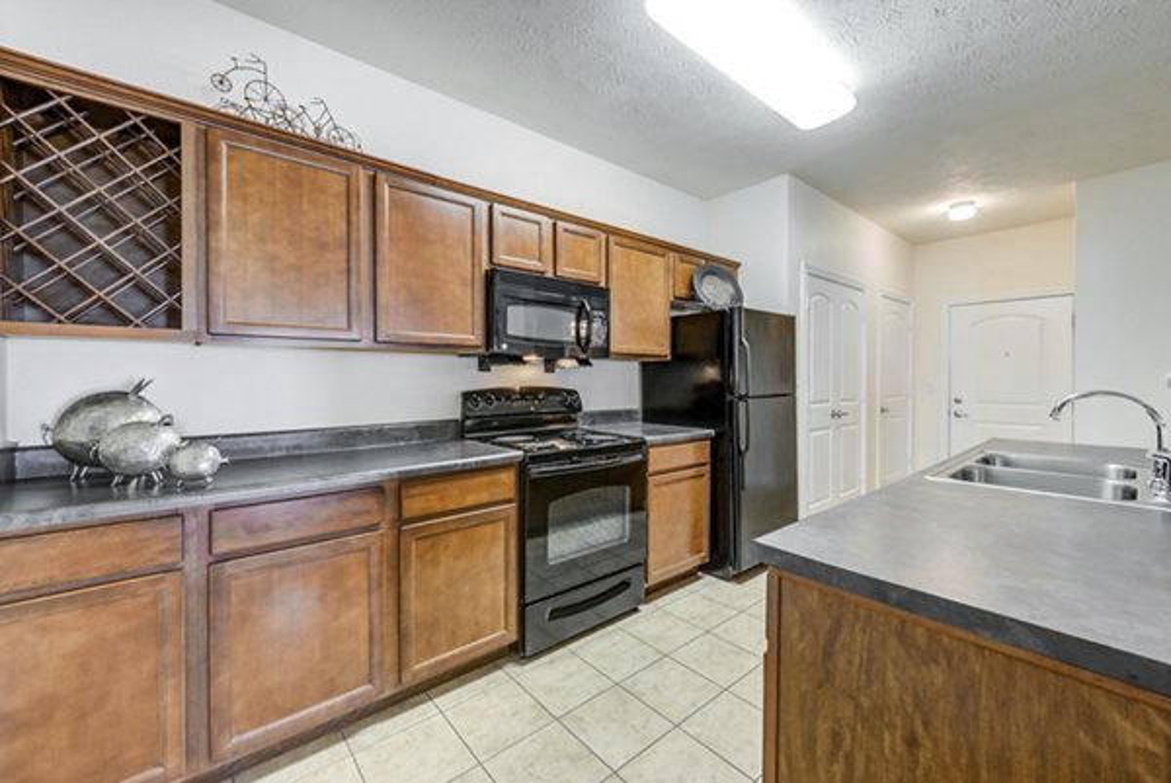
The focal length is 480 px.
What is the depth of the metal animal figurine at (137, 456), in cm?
140.6
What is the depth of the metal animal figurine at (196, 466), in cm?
144.6
